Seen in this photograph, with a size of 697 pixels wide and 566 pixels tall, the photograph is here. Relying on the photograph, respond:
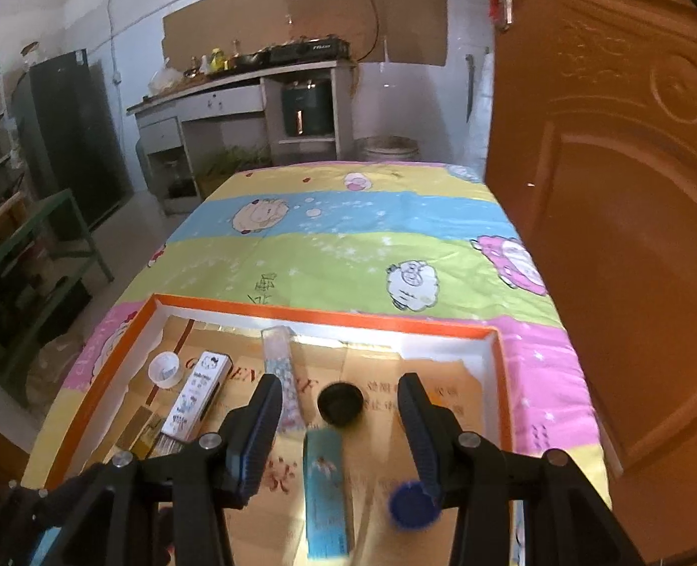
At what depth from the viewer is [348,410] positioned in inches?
7.20

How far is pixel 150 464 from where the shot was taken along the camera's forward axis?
0.206 ft

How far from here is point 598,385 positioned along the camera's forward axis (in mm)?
360

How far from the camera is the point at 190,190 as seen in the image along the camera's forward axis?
1.64m

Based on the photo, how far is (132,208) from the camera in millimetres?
1939

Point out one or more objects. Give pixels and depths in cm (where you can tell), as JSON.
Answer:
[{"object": "black cap", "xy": [340, 402], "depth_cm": 18.6}, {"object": "blurred blue cap", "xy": [412, 503], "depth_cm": 13.2}, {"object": "cartoon-print cloth", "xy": [345, 233], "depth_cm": 36.8}, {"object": "wooden door", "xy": [621, 252]}, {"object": "light blue box", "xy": [325, 488], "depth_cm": 14.3}]

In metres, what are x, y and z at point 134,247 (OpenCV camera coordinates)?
(-1.248, -0.226, 1.474)

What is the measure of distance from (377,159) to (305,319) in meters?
1.28

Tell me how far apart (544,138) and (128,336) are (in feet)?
2.12

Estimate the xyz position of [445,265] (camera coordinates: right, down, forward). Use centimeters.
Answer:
(10.2, -1.9, 31.2)

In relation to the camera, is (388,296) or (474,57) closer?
(388,296)

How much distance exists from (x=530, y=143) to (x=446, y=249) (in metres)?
0.34

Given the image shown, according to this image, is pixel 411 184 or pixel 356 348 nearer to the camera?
pixel 356 348

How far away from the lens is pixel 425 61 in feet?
4.43

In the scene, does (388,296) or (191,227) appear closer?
(388,296)

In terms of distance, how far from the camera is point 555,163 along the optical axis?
40.6cm

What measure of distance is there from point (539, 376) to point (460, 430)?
0.17m

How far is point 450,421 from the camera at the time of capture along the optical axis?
3.39 inches
